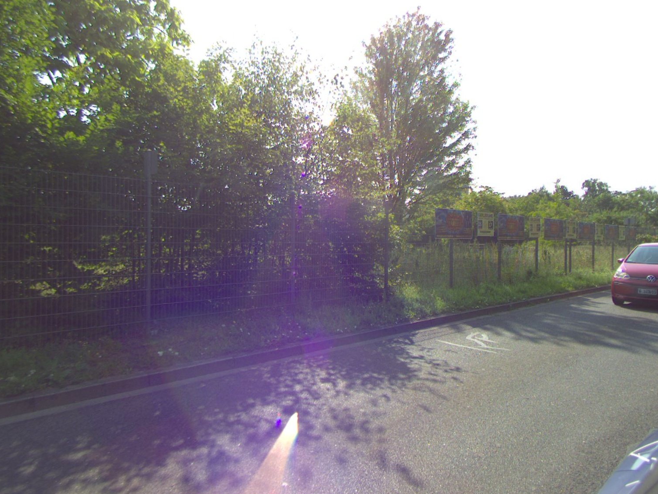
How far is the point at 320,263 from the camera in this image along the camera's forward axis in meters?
8.21

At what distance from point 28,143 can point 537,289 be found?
37.2ft

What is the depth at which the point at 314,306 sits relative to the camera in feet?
26.1

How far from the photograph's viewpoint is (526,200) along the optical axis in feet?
171

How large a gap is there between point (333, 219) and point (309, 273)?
232cm

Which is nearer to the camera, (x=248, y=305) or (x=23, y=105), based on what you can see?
(x=23, y=105)

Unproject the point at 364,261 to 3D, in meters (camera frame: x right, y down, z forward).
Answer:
(0.69, 0.28, 8.81)

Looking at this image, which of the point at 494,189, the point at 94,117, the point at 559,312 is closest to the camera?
the point at 94,117

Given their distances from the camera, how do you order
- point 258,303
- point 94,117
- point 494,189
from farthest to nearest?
point 494,189 → point 258,303 → point 94,117

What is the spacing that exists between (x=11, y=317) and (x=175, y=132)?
11.7ft

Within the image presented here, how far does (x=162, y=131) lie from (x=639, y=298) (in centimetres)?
1077

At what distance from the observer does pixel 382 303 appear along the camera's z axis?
7990 millimetres

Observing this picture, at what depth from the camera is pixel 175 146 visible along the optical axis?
705 cm

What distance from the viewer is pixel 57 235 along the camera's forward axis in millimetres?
5149

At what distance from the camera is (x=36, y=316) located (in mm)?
5576

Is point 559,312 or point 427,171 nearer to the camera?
point 559,312

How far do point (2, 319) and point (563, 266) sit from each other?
18.3 m

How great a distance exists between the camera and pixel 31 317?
5586mm

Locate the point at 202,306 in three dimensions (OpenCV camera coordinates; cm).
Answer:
(-228, 102, 769)

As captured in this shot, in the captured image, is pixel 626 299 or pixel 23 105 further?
pixel 626 299

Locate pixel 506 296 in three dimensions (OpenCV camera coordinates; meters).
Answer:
(4.00, 1.07, 10.25)

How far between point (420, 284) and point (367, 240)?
1.79m

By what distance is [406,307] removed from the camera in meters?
7.89
